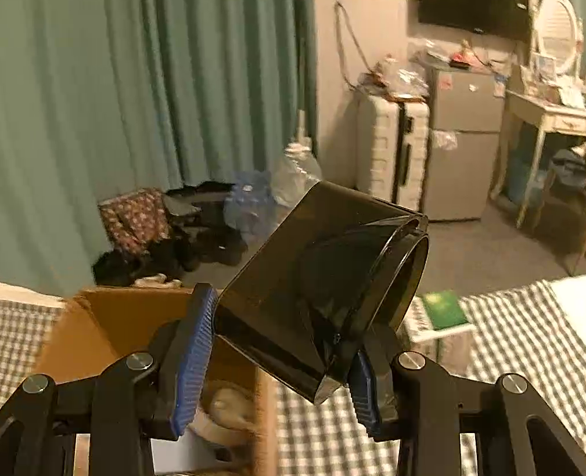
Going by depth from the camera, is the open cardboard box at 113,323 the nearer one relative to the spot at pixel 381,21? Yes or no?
Yes.

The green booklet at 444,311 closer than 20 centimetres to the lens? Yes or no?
No.

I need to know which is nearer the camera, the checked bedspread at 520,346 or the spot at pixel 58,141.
The checked bedspread at 520,346.

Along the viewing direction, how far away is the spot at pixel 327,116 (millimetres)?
~1864 millimetres.

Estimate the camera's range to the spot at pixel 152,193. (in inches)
~65.7 inches.

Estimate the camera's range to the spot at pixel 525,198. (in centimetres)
~159.3 centimetres.

